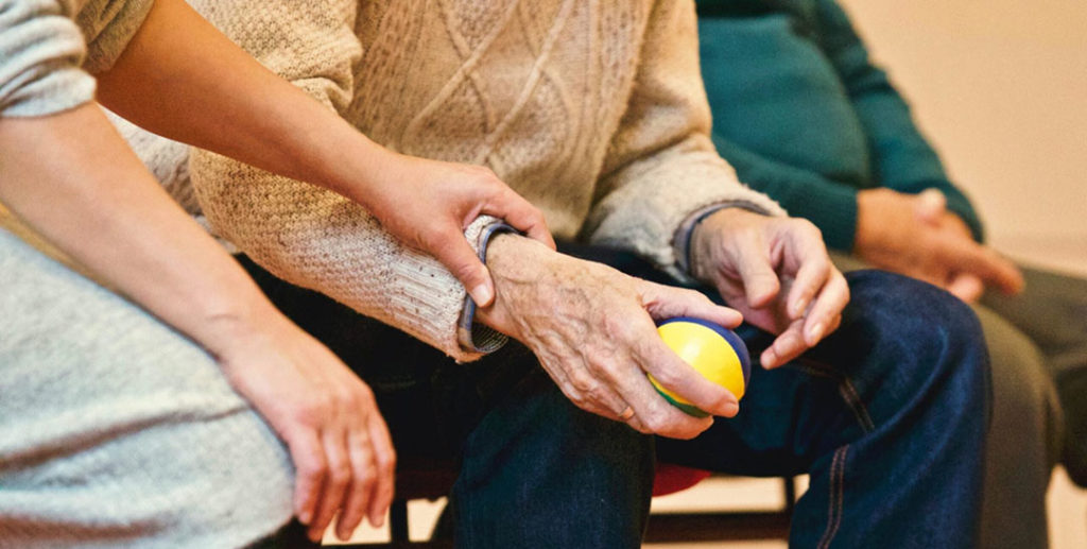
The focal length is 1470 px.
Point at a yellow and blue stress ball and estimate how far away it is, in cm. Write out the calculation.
Location: (706, 357)
Edges: (662, 322), (745, 388)
Apparent size = sqrt((745 - 662)^2 + (388 - 322)^2) = 106 px
Real size ≈ 6.0 cm
Depth = focal length * real size / apparent size = 1470 * 6.0 / 106 = 83.2 cm
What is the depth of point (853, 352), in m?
0.971
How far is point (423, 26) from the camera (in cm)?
97.4
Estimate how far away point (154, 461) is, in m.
0.696
